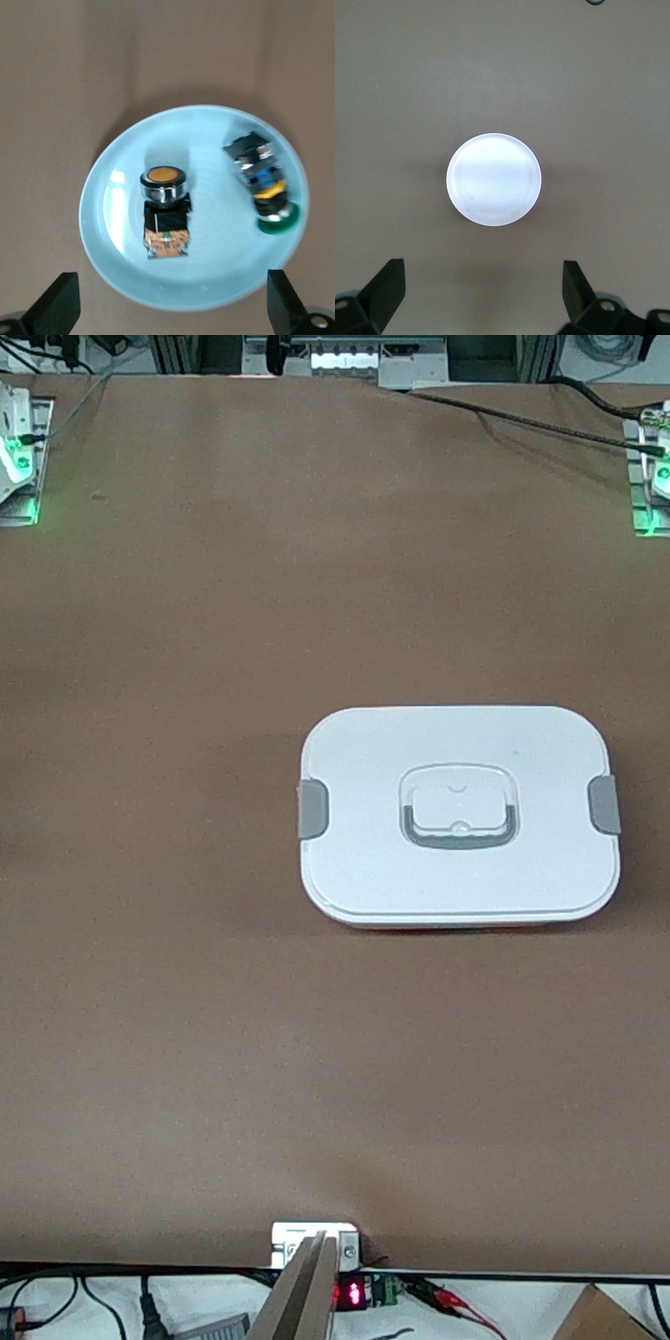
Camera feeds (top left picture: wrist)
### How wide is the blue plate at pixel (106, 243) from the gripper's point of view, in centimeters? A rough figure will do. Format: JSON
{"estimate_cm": 19}

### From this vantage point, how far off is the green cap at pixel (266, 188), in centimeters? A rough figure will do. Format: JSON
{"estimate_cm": 24}

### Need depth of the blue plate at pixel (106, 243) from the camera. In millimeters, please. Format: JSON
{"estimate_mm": 270}

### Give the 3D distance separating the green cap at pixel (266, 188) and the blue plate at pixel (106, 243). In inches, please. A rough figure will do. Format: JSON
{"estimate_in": 6}

